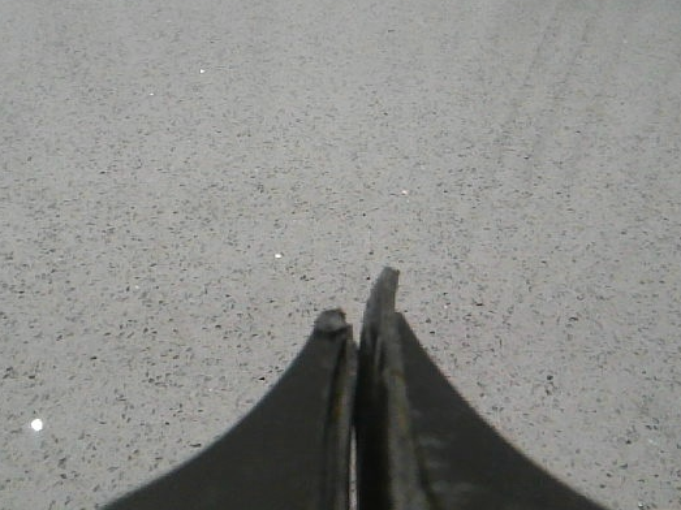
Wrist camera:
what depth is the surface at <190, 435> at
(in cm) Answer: 26.8 cm
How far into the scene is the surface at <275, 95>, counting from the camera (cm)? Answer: 48.0 cm
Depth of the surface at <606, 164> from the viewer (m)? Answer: 0.424 m
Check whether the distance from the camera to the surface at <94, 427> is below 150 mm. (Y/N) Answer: N
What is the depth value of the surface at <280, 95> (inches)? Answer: 18.9 in
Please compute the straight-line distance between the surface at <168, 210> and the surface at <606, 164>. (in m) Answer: 0.286 m
